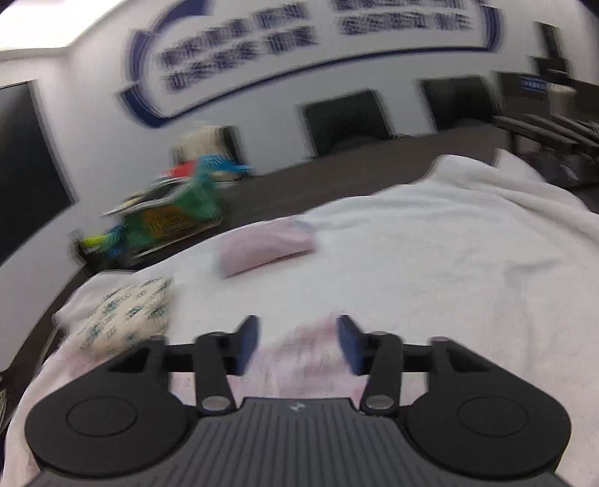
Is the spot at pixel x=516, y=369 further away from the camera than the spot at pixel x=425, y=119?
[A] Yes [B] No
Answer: [B] No
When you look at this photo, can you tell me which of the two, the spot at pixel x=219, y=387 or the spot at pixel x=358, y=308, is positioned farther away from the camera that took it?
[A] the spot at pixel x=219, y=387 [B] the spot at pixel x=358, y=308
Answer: [B] the spot at pixel x=358, y=308
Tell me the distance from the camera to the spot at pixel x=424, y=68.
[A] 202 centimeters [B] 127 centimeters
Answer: [A] 202 centimeters
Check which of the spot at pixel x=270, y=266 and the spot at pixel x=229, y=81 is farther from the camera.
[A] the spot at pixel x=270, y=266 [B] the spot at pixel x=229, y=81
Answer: [B] the spot at pixel x=229, y=81
